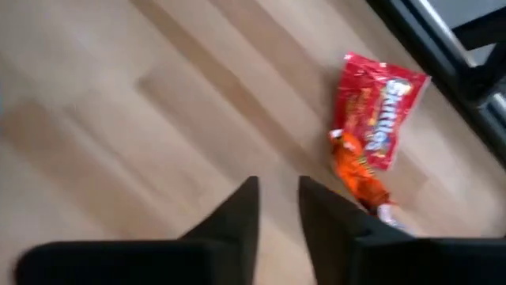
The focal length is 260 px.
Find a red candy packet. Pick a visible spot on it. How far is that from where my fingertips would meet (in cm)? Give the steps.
Where the fingertips would meet: at (282, 186), depth ≈ 10.9 cm
Red candy packet: at (380, 88), depth ≈ 20.5 cm
Ahead = object depth − fingertip depth = 20.5 − 10.9 = 9.6 cm
Right of the fingertips ≈ 8.8 cm
Down from the fingertips ≈ -6.2 cm
Straight-line distance = √(ahead² + right² + down²) = √(9.6² + 8.8² + (-6.2)²) = 14.4 cm
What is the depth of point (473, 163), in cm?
23.5
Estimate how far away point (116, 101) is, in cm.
19.1
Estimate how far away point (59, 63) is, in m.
0.184
